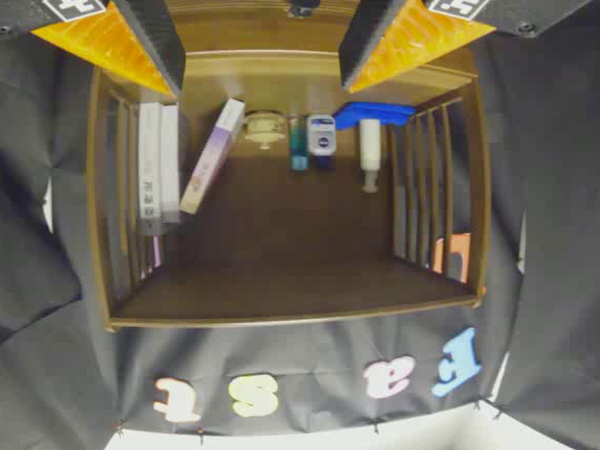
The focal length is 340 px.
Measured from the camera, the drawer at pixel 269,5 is 35.8 cm away.
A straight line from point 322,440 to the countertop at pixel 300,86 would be 197.6 cm long.
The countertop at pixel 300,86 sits 53.6 cm from the camera.
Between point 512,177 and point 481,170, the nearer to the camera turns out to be point 481,170.
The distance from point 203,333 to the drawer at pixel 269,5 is 133.3 cm.
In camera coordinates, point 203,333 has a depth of 130.1 cm.
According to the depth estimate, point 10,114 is 64.0 cm from the camera.
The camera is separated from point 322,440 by 153.7 cm.
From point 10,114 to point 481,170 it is 115.8 cm.
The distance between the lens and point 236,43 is 36.3 cm.
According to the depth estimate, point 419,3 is 7.5 cm from the camera.
